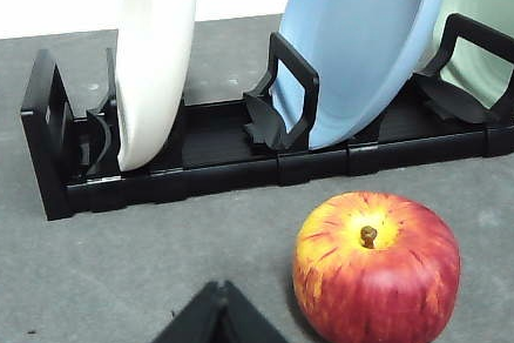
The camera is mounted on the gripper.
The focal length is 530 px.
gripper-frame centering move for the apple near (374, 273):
Right: 63mm; down: 37mm.
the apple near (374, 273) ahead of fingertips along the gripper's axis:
88mm.
